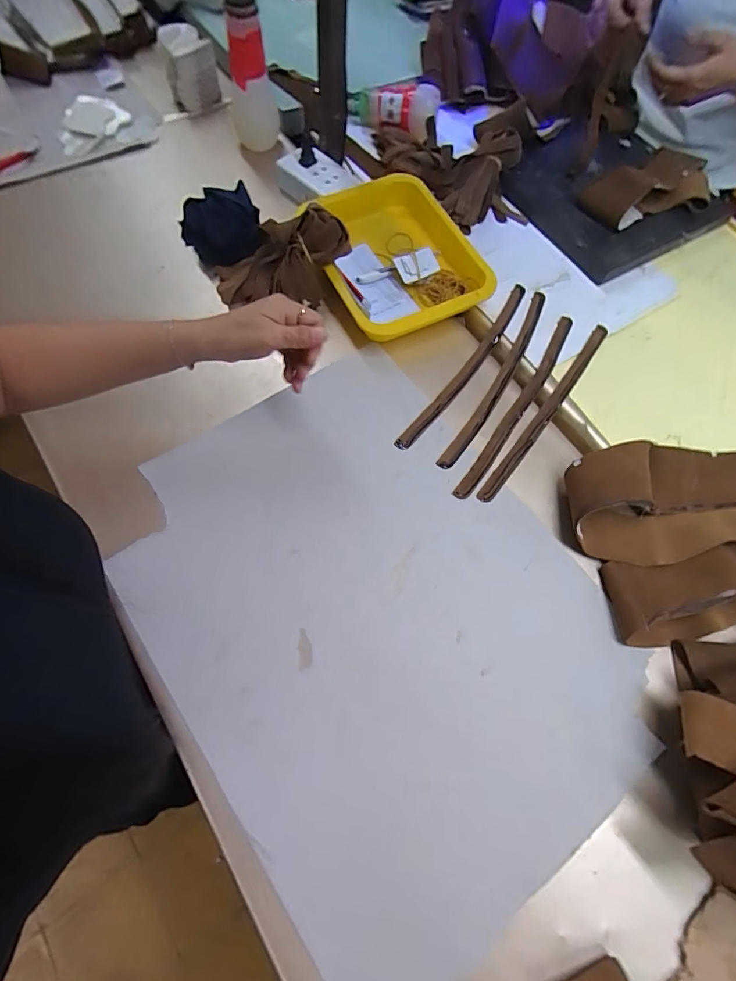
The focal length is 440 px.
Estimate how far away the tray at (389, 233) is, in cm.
60.4
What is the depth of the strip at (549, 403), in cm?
55.1
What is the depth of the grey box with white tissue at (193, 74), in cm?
71.2
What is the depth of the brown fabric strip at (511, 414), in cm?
55.0
